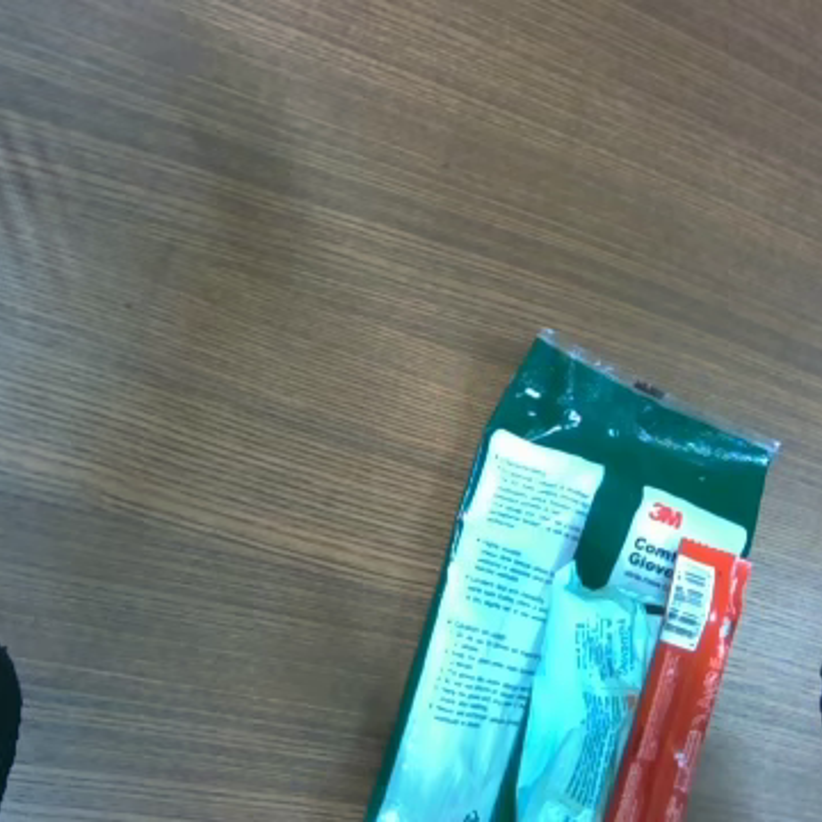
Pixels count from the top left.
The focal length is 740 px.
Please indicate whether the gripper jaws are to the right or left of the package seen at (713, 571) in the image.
Left.
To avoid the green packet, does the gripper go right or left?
Left.
